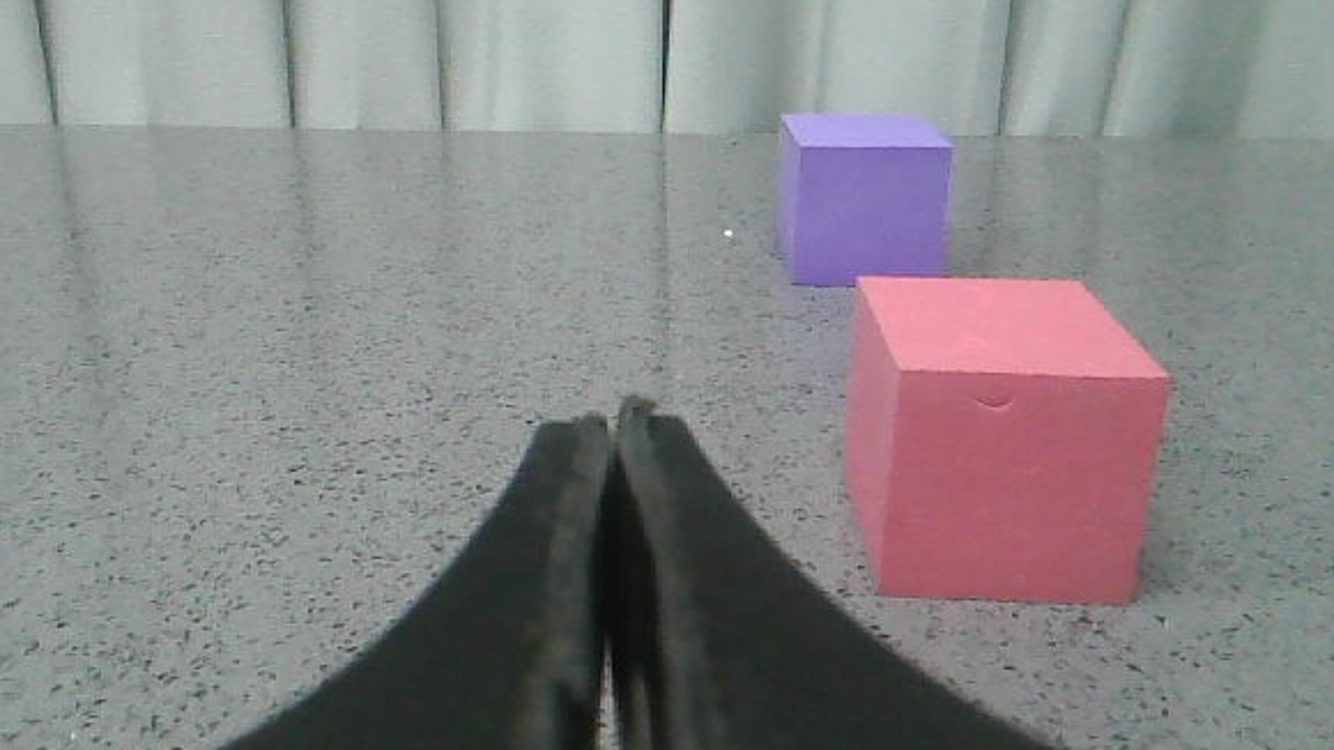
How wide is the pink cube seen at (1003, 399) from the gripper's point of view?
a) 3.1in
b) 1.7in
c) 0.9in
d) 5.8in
a) 3.1in
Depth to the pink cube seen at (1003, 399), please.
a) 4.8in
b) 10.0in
b) 10.0in
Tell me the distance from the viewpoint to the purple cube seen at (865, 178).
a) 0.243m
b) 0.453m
b) 0.453m
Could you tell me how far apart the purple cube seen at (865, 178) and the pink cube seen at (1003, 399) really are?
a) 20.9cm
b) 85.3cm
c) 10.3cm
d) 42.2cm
a) 20.9cm
